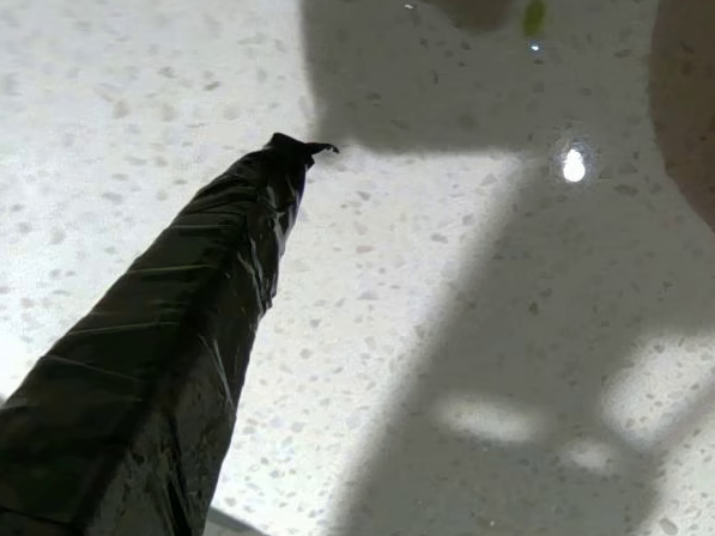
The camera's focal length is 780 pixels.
How far is the surface at x=349, y=416 from where the picture was taken? In centimeters, please. Reply in plain English. -> I'd estimate 21.5 cm.
Would you say the surface at x=370, y=443 or the surface at x=614, y=152 is farther from the camera? Reply in plain English. -> The surface at x=370, y=443 sits farther back.
what is distance of the surface at x=607, y=85 to the camera
In centimeters, please. Reply in plain English. -> It's about 15.9 cm away.
Is the surface at x=28, y=330 located more distant from the camera compared to the surface at x=497, y=56? Answer yes or no. -> yes
